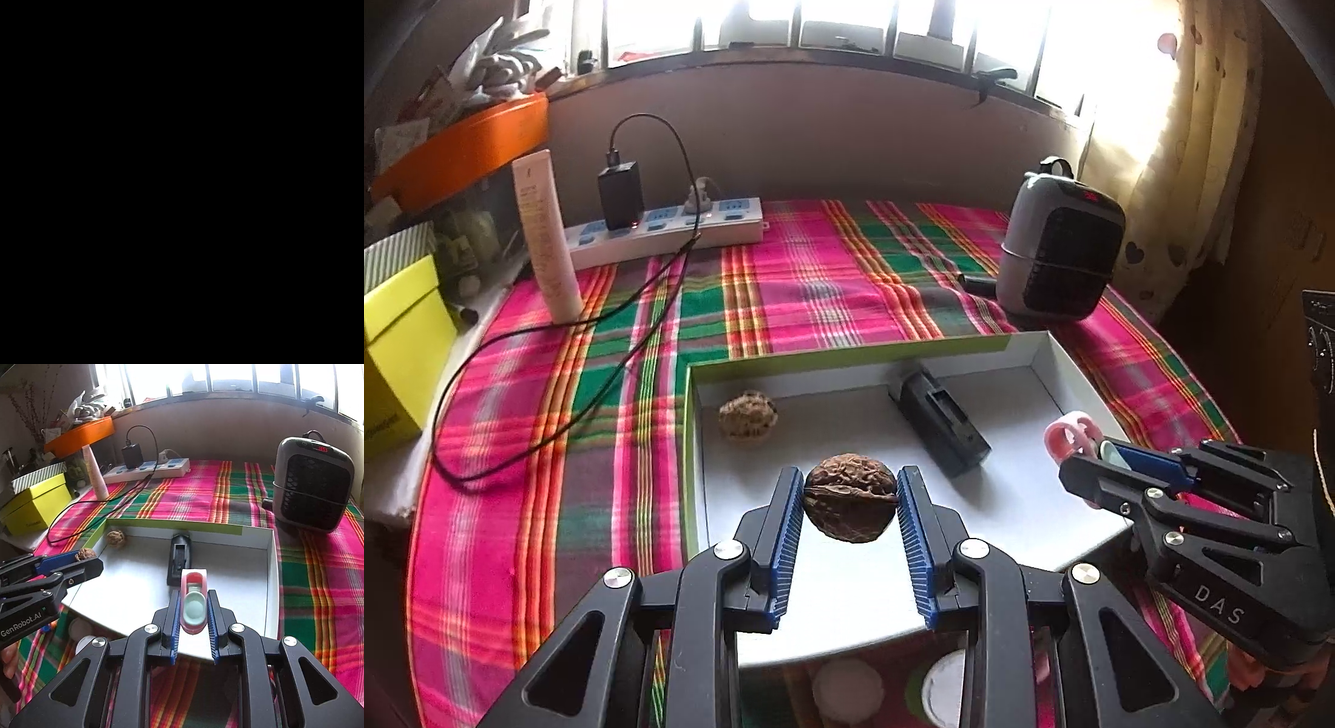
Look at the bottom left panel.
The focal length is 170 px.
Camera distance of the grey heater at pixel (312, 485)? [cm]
approx. 16.2 centimeters
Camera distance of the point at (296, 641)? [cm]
approx. 5.8 centimeters
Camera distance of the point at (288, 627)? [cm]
approx. 13.3 centimeters
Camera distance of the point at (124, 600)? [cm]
approx. 18.7 centimeters
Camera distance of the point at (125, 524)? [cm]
approx. 24.8 centimeters
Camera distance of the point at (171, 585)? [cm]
approx. 18.5 centimeters
